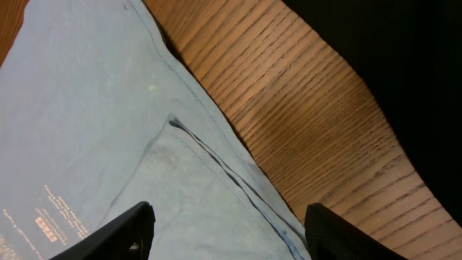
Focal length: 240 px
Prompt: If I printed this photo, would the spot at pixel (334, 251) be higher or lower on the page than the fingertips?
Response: lower

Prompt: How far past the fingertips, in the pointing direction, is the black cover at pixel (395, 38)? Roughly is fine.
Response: approx. 3in

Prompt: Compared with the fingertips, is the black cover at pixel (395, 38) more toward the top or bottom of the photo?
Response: top

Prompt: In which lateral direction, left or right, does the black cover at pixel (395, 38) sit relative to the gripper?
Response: right

